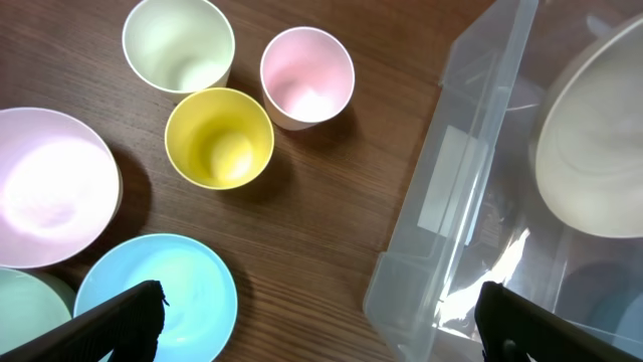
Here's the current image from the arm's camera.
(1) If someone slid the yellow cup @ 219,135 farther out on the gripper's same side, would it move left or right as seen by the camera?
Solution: left
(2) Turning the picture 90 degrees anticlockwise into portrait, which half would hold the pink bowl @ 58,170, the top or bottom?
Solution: bottom
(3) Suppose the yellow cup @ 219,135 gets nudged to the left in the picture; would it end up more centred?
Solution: no
